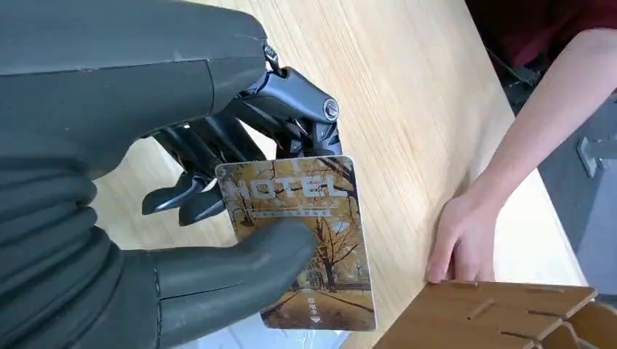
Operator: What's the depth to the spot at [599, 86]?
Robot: In camera coordinates, the spot at [599, 86] has a depth of 34.3 centimetres.
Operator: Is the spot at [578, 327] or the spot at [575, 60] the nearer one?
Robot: Between the spot at [575, 60] and the spot at [578, 327], the nearer to the camera turns out to be the spot at [578, 327].
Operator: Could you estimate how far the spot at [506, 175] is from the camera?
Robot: The spot at [506, 175] is at a depth of 32.9 centimetres.
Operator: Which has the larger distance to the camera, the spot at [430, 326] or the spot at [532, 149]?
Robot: Checking the spot at [430, 326] against the spot at [532, 149], the farther from the camera turns out to be the spot at [532, 149].
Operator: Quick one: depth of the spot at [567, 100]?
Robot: The spot at [567, 100] is at a depth of 34.2 centimetres.
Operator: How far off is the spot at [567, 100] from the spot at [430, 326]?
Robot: Going straight from the spot at [430, 326] to the spot at [567, 100] covers 29.4 centimetres.
